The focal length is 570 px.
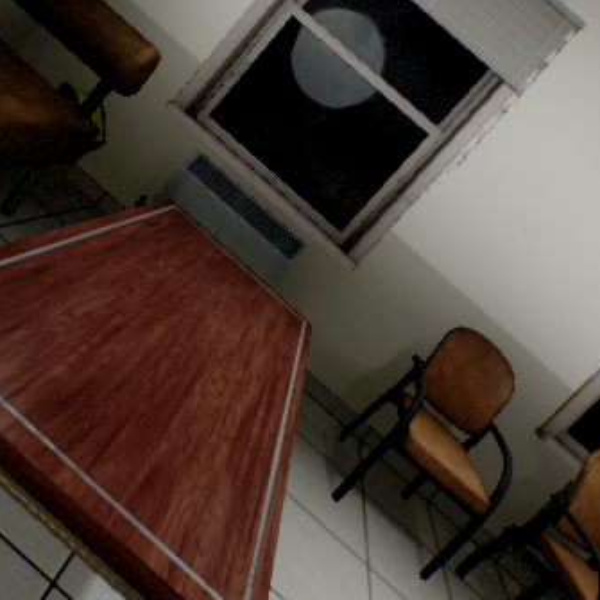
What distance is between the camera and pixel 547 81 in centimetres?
287

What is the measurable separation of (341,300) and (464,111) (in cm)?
124

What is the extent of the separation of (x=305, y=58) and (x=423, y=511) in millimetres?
2549

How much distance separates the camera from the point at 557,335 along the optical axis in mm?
3220

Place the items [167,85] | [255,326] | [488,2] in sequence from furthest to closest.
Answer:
[167,85]
[488,2]
[255,326]

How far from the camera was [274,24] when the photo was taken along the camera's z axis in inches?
117

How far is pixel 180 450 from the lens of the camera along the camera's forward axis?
1135mm

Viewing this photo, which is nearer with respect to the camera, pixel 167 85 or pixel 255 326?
pixel 255 326

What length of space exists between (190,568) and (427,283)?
2463mm

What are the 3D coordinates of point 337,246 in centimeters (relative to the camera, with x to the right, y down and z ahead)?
(21, -32, 321)

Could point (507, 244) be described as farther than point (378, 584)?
Yes

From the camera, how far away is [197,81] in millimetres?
2968

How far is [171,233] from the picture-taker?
202 centimetres

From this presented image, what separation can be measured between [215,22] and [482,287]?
2.05 metres

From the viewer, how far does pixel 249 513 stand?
116 cm

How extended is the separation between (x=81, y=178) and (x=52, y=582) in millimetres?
2298

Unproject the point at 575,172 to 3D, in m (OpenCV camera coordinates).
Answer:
(1.45, -0.68, 2.99)

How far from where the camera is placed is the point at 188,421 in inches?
48.3

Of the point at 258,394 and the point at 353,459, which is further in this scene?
the point at 353,459

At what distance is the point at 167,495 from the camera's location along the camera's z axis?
1020 mm

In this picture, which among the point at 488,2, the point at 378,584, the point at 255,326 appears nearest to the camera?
the point at 255,326

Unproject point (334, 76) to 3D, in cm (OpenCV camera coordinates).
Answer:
(19, -126, 305)
